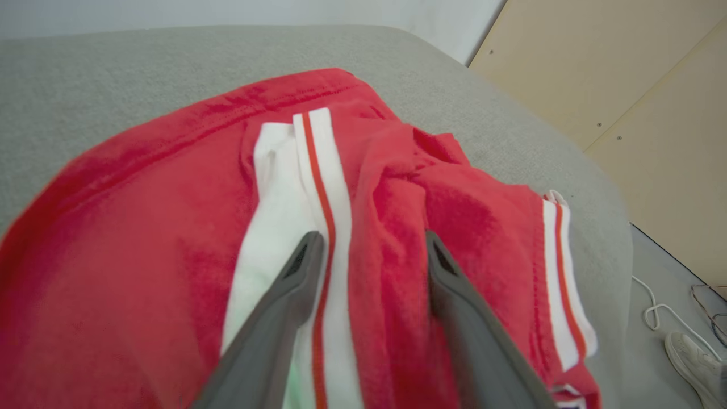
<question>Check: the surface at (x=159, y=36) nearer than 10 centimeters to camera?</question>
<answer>No</answer>
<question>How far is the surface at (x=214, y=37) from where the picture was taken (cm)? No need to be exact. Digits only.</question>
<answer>27</answer>
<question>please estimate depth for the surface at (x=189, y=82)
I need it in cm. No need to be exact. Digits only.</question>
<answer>20</answer>
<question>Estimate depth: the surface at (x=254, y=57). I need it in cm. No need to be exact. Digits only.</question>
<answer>26</answer>
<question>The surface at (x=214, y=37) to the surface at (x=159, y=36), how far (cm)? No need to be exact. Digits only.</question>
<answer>5</answer>
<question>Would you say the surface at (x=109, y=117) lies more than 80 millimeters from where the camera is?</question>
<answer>Yes</answer>
